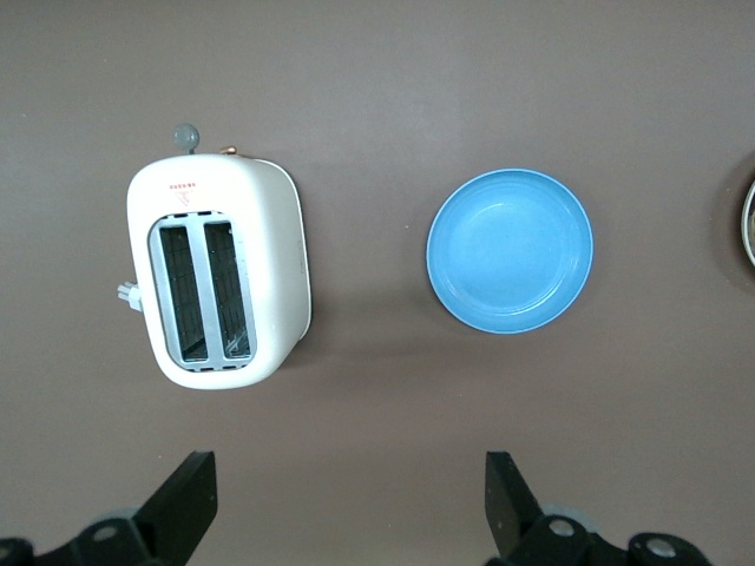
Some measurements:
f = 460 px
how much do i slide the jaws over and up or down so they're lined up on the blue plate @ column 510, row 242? right by 16.7 cm, then up by 8.3 cm
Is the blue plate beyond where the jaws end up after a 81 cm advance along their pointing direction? no
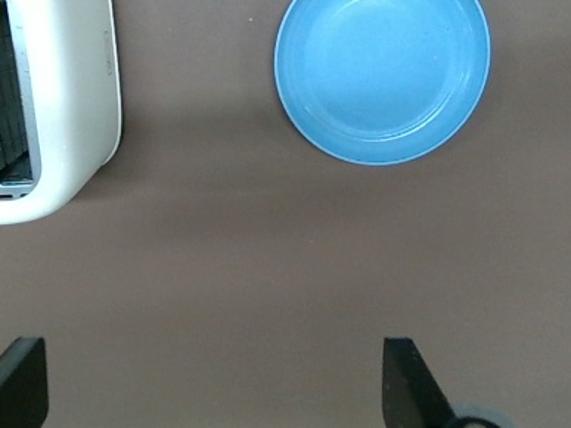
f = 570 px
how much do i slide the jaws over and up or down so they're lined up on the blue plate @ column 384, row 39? right by 13.3 cm, then up by 11.7 cm
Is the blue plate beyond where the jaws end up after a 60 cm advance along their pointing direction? no
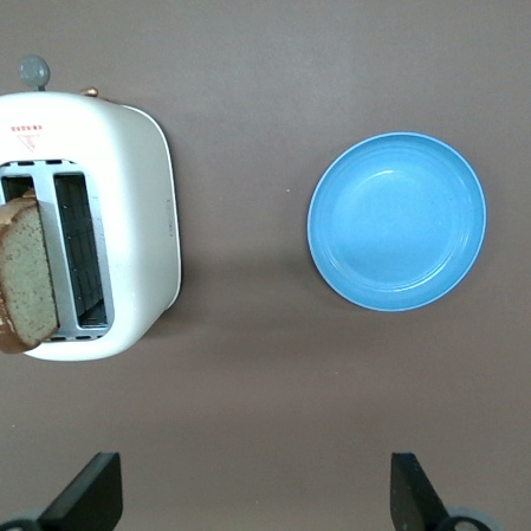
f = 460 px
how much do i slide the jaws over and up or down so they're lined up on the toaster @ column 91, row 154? left by 14.1 cm, then up by 14.9 cm
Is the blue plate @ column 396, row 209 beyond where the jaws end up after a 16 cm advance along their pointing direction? yes
